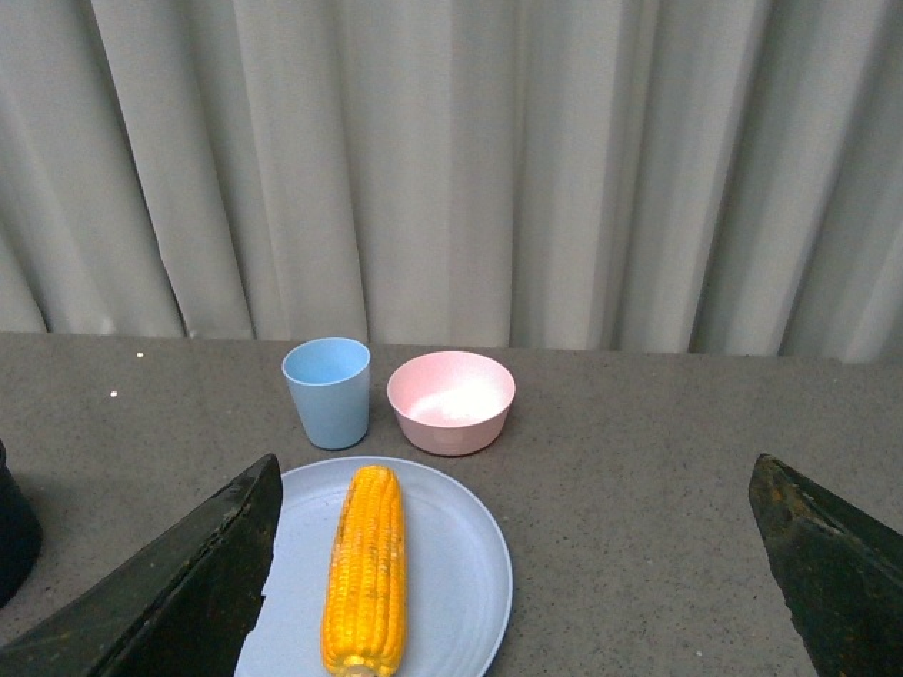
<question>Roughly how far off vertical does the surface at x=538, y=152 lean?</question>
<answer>0°.</answer>
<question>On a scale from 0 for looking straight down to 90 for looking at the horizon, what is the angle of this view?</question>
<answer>60°.</answer>
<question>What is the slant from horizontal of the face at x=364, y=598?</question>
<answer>9°.</answer>
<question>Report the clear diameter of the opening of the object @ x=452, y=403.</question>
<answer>10.8 centimetres.</answer>
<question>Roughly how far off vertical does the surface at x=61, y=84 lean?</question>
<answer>2°.</answer>
